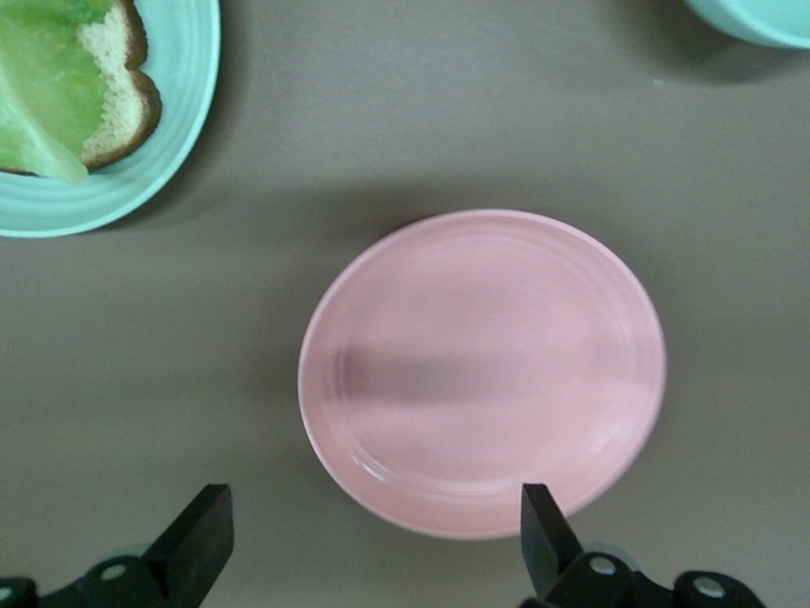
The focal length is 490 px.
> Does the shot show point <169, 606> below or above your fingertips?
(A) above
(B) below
B
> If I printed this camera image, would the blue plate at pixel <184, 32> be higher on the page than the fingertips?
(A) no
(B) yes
B
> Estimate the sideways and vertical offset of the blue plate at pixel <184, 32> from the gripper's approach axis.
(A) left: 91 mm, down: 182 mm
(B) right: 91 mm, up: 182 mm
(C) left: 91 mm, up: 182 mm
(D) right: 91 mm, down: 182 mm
C
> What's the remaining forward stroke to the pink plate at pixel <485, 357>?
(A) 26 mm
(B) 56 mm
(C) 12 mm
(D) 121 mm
D
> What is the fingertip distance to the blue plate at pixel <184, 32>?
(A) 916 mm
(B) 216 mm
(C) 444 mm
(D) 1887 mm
B
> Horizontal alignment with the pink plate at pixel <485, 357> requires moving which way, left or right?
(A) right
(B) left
A
